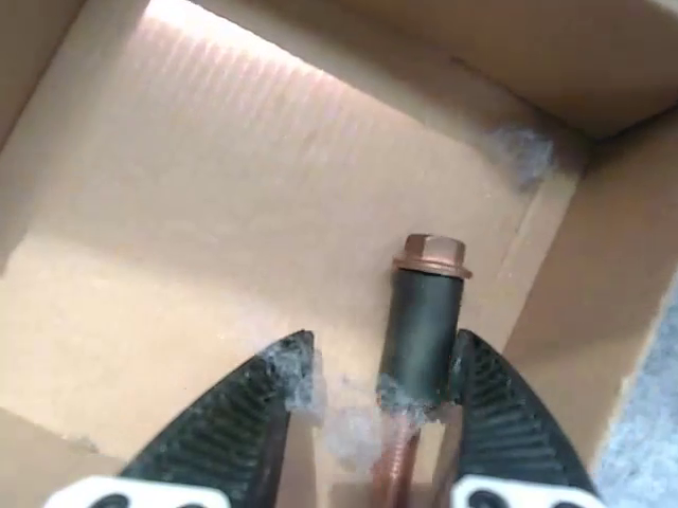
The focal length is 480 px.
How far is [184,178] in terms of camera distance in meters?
0.13

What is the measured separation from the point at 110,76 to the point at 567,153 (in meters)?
0.13

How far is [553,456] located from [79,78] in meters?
0.15

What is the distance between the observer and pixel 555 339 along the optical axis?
0.12 m

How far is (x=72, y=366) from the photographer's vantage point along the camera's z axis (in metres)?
0.13

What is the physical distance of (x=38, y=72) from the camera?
0.420 ft

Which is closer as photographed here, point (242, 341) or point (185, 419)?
point (185, 419)

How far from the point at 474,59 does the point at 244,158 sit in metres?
0.07

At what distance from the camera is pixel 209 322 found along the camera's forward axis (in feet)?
0.43

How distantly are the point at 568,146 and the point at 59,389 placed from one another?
158mm

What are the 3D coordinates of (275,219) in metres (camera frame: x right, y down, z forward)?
(-0.021, -0.010, 0.135)

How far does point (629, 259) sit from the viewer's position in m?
0.10

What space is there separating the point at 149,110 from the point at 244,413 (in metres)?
0.09

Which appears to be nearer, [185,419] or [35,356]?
[185,419]

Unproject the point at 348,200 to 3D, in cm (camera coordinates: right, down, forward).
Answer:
(-0.1, -1.6, 13.7)

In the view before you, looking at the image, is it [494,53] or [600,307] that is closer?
[600,307]

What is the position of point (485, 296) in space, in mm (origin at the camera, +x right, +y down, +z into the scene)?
(39, 12, 138)

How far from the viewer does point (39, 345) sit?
12.9cm

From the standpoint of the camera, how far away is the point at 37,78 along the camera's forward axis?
0.423 feet

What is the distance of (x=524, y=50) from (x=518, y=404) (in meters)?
0.09

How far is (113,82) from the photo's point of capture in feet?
0.43
